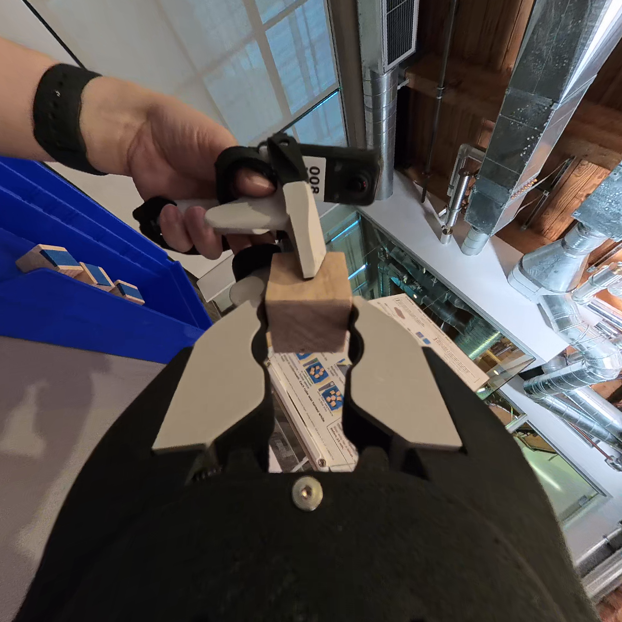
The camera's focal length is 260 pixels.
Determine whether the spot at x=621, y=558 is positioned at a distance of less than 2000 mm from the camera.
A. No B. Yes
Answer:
A
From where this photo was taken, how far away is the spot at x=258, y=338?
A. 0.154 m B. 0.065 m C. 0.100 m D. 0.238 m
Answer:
C
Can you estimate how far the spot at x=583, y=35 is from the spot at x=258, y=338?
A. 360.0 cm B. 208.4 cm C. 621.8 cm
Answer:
B
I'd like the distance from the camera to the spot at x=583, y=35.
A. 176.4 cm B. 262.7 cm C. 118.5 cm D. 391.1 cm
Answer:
C
